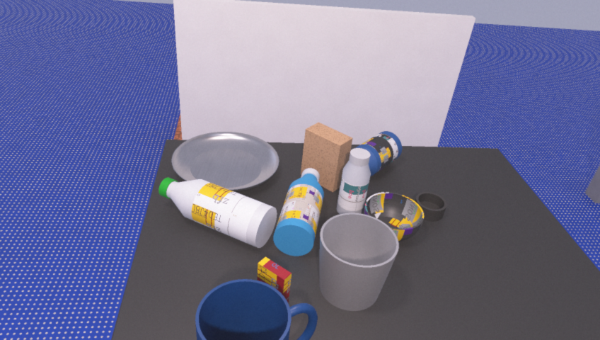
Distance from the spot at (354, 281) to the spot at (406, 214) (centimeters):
22.4cm
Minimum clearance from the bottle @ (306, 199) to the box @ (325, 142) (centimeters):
1.5cm
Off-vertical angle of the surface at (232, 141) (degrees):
65 degrees
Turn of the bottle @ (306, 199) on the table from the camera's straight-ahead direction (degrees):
6 degrees
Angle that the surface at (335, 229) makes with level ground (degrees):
85 degrees
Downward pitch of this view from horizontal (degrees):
34 degrees
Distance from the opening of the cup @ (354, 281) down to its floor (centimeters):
8.4cm
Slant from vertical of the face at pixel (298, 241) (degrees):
0 degrees
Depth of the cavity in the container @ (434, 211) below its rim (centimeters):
1.7cm
